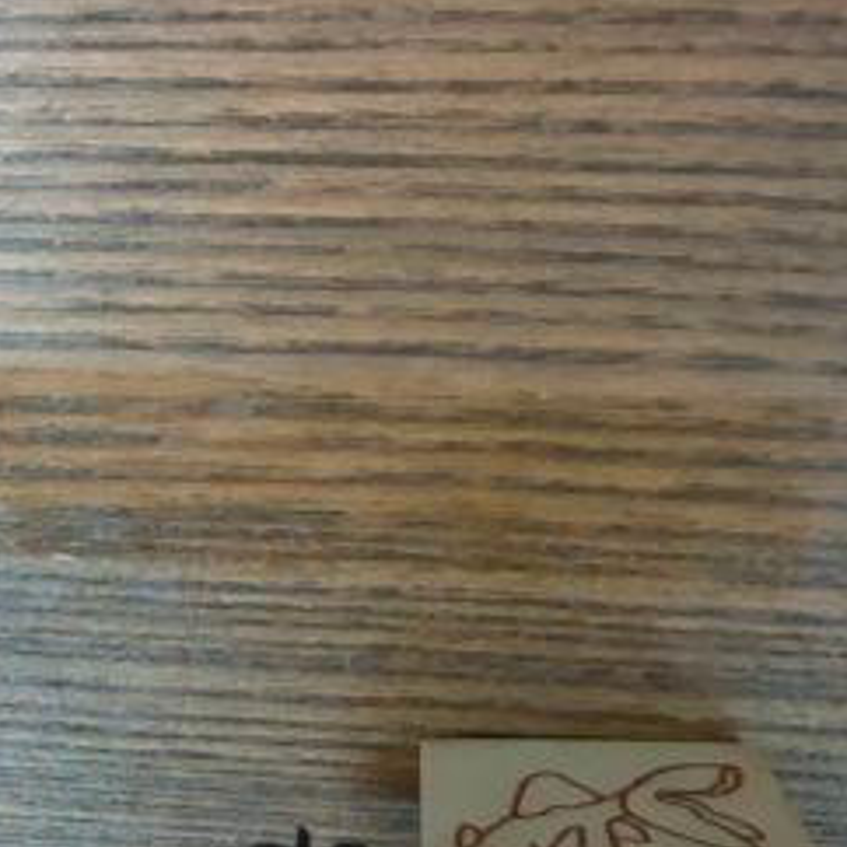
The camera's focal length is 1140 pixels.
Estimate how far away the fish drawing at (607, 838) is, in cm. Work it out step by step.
Real span ≈ 2.5 cm
Edge pixels: (456, 846), (760, 831)
Span in pixels = √((760 - 456)² + (846 - 831)²) = 304 px
Distance from the camera = focal length · real span / span in pixels = 1140 · 2.5 / 304 = 9.4 cm
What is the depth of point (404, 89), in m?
0.094
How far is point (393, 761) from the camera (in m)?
0.109
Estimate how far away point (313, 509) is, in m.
0.103
